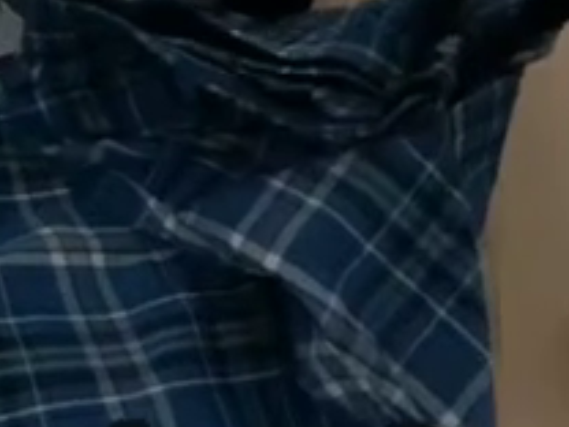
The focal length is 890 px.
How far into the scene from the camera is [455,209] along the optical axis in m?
0.365

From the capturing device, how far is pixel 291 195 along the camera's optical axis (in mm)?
342

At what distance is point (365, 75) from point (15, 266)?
155 millimetres

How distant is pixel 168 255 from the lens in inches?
14.47

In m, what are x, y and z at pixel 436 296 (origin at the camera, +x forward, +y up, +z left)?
(0.354, -0.033, -0.059)

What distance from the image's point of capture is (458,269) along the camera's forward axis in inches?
14.16

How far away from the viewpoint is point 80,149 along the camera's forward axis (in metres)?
0.381

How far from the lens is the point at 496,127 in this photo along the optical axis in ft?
1.263

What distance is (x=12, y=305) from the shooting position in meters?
0.325

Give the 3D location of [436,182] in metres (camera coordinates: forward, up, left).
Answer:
(0.361, 0.012, -0.059)

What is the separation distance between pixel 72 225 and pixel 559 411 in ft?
0.783

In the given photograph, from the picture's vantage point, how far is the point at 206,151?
37.1 cm

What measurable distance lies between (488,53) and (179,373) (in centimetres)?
16.5

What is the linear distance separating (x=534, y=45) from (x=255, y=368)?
0.517 feet

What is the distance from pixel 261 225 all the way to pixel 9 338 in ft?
0.337

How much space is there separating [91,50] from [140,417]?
152 millimetres

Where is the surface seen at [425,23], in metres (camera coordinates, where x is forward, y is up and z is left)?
(0.342, 0.069, -0.051)

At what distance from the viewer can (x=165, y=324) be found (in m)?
0.347
